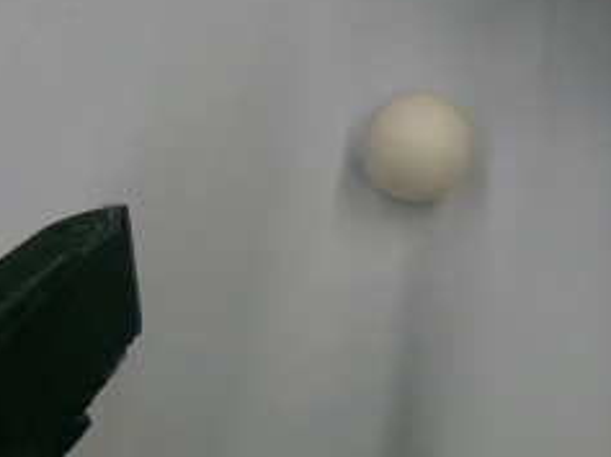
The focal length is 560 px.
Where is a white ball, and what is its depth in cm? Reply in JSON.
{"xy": [416, 148], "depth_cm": 19.1}
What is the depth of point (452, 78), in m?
0.24
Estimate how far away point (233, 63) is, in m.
0.26
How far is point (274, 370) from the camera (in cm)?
19.8
